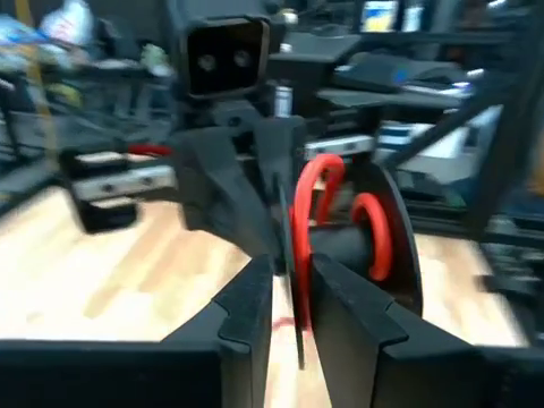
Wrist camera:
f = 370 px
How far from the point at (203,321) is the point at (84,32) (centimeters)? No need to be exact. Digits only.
350
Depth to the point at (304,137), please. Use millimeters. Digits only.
190
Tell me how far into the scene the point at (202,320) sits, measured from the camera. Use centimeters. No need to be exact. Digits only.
6
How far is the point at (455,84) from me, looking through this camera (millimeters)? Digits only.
953
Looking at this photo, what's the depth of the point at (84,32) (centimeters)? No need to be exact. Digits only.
288
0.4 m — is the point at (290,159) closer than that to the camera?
yes
